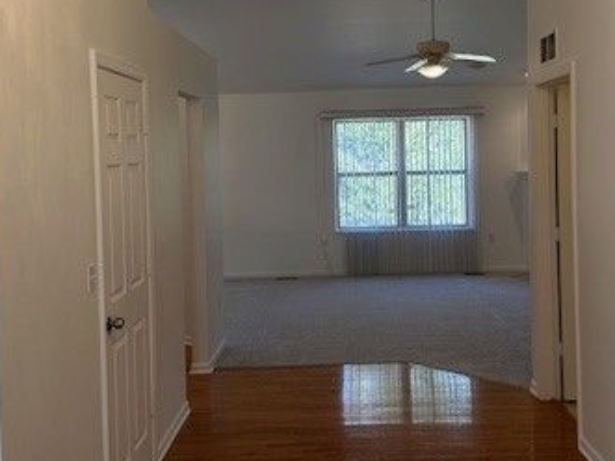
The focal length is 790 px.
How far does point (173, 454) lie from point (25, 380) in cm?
195

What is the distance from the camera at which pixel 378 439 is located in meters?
4.29

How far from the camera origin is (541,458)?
12.9 ft

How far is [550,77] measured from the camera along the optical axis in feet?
13.6

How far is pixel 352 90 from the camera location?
10435mm

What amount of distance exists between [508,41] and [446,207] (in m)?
2.85

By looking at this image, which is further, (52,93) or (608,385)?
(608,385)

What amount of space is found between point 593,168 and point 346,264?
7.13 m

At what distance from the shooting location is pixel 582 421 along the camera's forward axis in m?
3.94

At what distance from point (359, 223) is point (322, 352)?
4482 millimetres

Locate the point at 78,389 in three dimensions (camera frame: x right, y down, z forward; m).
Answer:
(-0.81, 0.56, 2.88)

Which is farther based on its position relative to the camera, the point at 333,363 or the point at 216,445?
the point at 333,363

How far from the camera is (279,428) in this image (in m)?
4.54

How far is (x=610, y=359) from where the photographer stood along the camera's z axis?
11.4 ft

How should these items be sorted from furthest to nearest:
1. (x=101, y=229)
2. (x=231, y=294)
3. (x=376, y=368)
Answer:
(x=231, y=294) > (x=376, y=368) > (x=101, y=229)

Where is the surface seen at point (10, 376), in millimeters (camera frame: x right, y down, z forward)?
(-830, 405, 2285)

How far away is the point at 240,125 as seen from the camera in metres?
10.7

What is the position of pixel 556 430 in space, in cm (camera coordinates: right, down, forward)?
(135, 108, 430)

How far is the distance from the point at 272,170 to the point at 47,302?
26.8ft

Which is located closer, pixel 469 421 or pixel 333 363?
pixel 469 421

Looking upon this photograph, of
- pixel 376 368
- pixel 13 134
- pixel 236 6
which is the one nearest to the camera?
pixel 13 134

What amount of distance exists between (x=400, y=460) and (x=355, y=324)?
3448 millimetres

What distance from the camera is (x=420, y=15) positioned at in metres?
7.50
